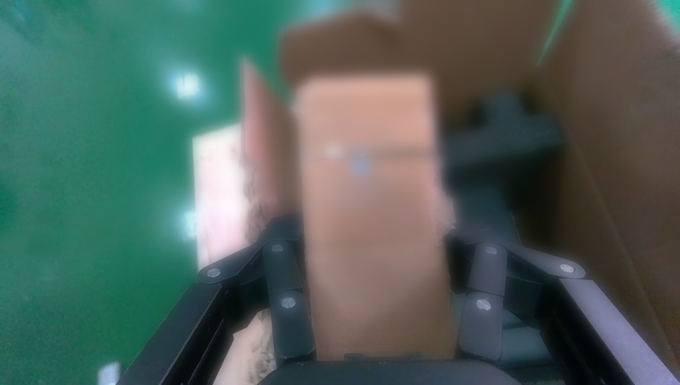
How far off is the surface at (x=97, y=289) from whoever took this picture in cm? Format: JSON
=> {"estimate_cm": 52.5}
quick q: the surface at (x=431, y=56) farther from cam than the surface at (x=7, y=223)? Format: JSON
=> {"estimate": false}
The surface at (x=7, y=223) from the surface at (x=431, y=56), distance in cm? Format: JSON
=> {"estimate_cm": 73.5}
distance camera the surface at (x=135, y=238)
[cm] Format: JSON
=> {"estimate_cm": 53.3}
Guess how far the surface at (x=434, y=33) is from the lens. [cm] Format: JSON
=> {"estimate_cm": 33.6}
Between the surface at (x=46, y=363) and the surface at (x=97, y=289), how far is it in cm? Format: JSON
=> {"estimate_cm": 12.5}
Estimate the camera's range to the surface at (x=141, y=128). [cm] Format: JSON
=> {"estimate_cm": 58.8}
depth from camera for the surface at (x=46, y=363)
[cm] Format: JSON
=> {"estimate_cm": 51.2}
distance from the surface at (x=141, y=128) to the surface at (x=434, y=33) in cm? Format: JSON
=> {"estimate_cm": 49.9}
